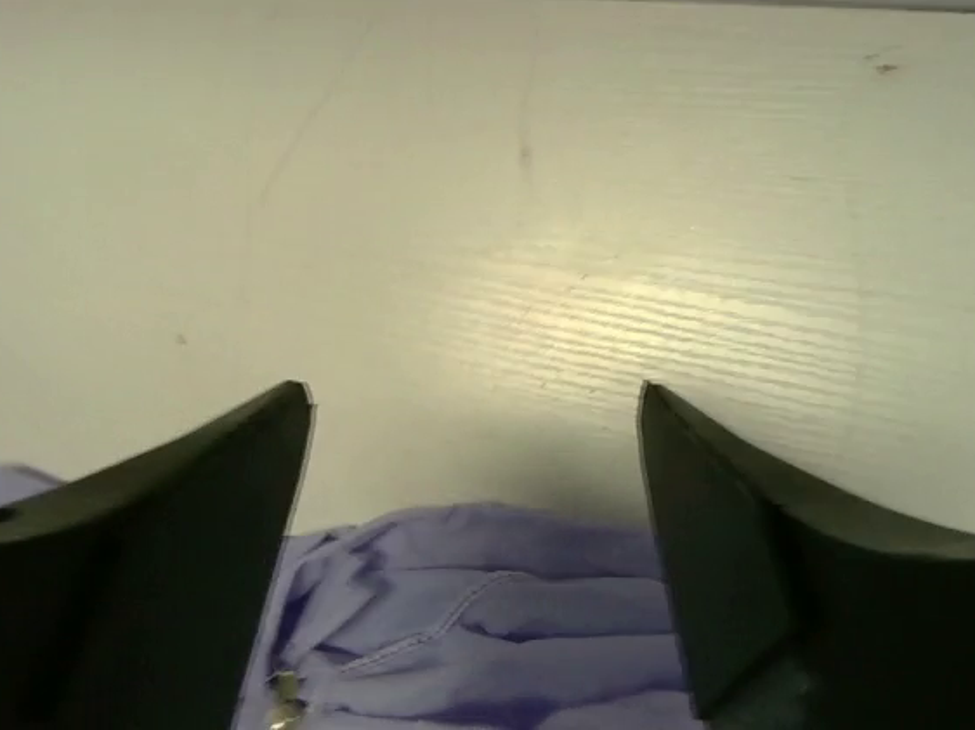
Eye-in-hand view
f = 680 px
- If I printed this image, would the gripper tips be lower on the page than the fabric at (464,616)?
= no
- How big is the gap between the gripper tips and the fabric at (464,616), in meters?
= 0.122
